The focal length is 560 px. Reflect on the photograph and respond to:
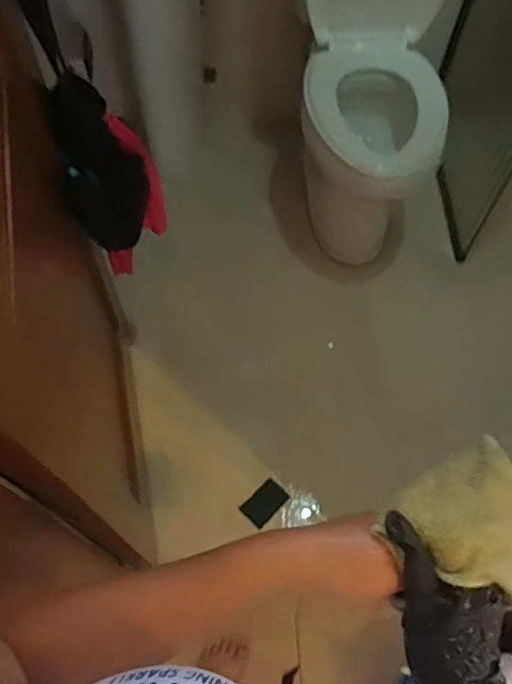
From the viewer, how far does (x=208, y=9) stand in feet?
5.009

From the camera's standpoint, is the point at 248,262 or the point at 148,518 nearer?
the point at 148,518

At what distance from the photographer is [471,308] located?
160.4 cm

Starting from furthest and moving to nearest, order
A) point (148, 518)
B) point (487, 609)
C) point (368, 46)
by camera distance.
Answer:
point (368, 46) > point (148, 518) > point (487, 609)

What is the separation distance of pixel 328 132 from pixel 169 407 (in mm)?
807

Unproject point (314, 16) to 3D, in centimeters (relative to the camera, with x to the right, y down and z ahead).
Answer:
(13.4, -71.9, 138.4)

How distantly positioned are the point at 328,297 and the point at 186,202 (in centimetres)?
47.5

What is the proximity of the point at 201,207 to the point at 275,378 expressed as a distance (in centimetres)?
50.6

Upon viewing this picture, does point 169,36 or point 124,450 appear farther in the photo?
point 169,36

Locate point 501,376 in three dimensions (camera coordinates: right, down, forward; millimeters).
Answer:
(675, 101, 1539)

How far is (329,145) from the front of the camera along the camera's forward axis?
1489mm

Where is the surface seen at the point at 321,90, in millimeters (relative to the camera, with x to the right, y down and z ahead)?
(156, -582, 1431)

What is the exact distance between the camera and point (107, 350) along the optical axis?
1160 mm

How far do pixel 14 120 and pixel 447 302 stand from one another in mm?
1214

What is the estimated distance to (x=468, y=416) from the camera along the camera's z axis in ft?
5.076

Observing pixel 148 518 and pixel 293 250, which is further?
pixel 293 250

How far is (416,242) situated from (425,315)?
205 mm

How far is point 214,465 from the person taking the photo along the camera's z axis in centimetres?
153.4

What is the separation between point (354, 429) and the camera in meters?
1.613

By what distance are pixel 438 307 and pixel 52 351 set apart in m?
1.083

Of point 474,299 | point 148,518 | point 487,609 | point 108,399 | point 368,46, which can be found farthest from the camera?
point 474,299

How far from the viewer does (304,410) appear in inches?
64.17

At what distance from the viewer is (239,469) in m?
1.549
